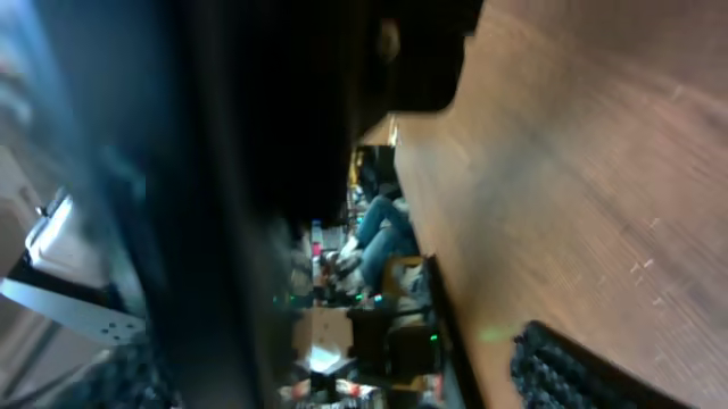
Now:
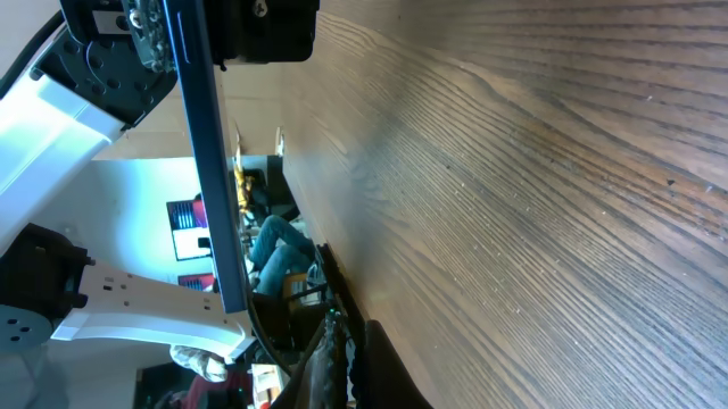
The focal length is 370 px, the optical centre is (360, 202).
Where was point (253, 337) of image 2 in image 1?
[349, 359]
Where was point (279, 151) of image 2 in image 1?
[392, 141]
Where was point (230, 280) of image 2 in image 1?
moved
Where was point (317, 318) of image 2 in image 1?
[417, 344]
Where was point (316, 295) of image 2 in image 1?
[419, 317]
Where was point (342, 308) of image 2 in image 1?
[447, 338]
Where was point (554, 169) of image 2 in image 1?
out of view
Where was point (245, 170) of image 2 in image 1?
[358, 147]
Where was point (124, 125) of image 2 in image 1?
moved
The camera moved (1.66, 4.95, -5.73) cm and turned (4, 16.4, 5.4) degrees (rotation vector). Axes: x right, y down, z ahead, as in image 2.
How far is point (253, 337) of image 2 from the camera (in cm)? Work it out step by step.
Match in image 1: (349, 359)
Lens distortion: small
Corrected for the turn = (349, 359) rotated by (-4, -16.4, -5.4) degrees = (255, 404)
Parallax in y = 404 − 337 = 67 px
Pixels from centre = 404 − 202 = 202 px
Depth = (focal length × move down − pixels from centre × move ahead) ÷ parallax = (370 × 4.95 − 202 × (-5.73)) ÷ 67 = (1831.5 − (-1157.46)) ÷ 67 = 2988.96 ÷ 67 = 44.6 cm
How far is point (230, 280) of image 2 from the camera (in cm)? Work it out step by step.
Match in image 1: it moved, so can't triangulate
Depth ≈ 12.0 cm
